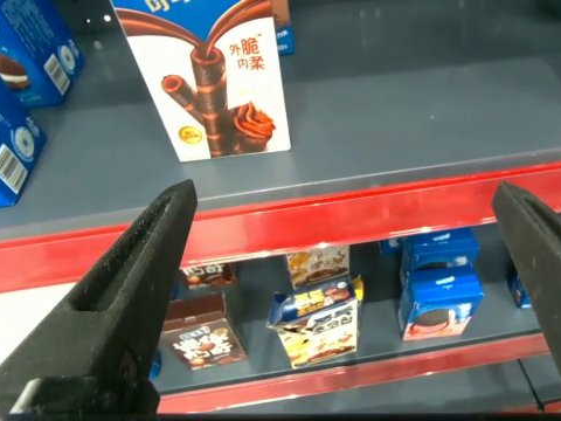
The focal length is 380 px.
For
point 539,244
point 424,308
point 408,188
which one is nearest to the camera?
point 539,244

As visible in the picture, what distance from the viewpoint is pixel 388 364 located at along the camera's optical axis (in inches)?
21.50

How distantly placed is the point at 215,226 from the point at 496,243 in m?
0.566

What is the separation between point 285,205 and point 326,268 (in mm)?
384

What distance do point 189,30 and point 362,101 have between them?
0.458ft

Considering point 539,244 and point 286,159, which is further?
point 286,159

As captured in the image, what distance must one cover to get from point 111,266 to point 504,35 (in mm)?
377

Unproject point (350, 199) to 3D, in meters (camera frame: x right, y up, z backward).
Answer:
(0.044, 0.007, -0.237)

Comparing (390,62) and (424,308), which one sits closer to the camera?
(390,62)

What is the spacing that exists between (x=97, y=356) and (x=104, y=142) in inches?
10.35

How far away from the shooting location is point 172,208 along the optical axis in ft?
0.360

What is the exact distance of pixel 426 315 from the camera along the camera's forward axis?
19.40 inches

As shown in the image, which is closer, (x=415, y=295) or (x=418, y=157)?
(x=418, y=157)

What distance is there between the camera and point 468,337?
54.6 cm

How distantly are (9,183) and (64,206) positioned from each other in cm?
4.2

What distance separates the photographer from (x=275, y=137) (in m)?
0.262

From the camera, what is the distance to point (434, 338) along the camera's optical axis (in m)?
0.549

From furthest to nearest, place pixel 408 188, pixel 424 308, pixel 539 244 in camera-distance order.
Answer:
pixel 424 308 → pixel 408 188 → pixel 539 244

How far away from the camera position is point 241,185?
0.822 feet

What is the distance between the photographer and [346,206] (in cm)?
24.0

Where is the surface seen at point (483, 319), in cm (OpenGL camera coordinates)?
(31.3, -16.9, -55.8)

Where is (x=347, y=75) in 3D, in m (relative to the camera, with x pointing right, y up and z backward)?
(0.057, 0.114, -0.317)

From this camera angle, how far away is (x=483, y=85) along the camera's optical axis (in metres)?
0.283
